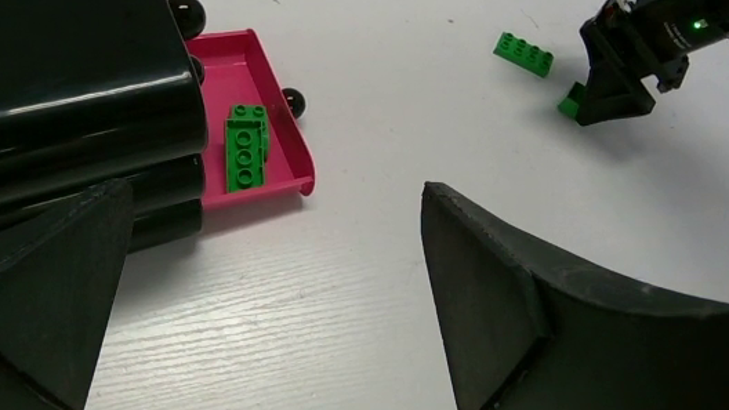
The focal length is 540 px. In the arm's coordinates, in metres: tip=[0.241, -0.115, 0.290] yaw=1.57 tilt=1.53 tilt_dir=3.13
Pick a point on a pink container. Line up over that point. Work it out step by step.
Pink container: pixel (240, 77)
Spot straight below the gripper: (211, 399)
Error right in the image: about 0.000 m
Error up in the image: about 0.281 m
Image right, in the arm's axes = (cos(yaw), sin(yaw)) = (cos(1.57), sin(1.57)) = (0.001, 1.000)
Image up, in the arm's axes = (-sin(yaw), cos(yaw)) = (-1.000, 0.001)
Move = error right * image right + error up * image up = 0.000 * (0.001, 1.000) + 0.281 * (-1.000, 0.001) = (-0.281, 0.000) m
Target = tip + move = (0.241, -0.115) + (-0.281, 0.000) = (-0.040, -0.115) m
Distance to move = sqrt((-0.281)^2 + 0.000^2) = 0.281 m
Already lined up (within 0.02 m)? 0.281 >= 0.02, so no
